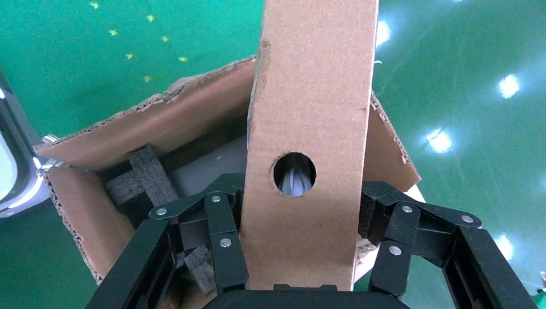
1. Quick one: depth of point (x=152, y=120)? A rough figure will do. Use a full sentence.
The camera sees point (x=152, y=120) at a depth of 15 inches.
2. Quick one: depth of point (x=102, y=177)? A rough figure will do. Use a full sentence.
The camera sees point (x=102, y=177) at a depth of 18 inches.
3. Quick one: depth of point (x=243, y=13)? A rough figure will do. Use a full sentence.
The camera sees point (x=243, y=13) at a depth of 22 inches.
4. Quick one: depth of point (x=156, y=165)? A rough figure will do. Use a full sentence.
The camera sees point (x=156, y=165) at a depth of 18 inches.
5. Quick one: depth of point (x=150, y=191)? A rough figure will do. Use a full sentence.
The camera sees point (x=150, y=191) at a depth of 18 inches.
6. Quick one: depth of point (x=481, y=96)? A rough figure will do. Use a full sentence.
The camera sees point (x=481, y=96) at a depth of 27 inches.
7. Quick one: depth of point (x=494, y=223)? A rough figure will do. Use a full sentence.
The camera is separated from point (x=494, y=223) by 27 inches.
8. Calculate the distance from point (x=152, y=120) to point (x=494, y=223). A rough figure will do. Use a full sentence.
The actual distance between point (x=152, y=120) and point (x=494, y=223) is close to 31 inches.
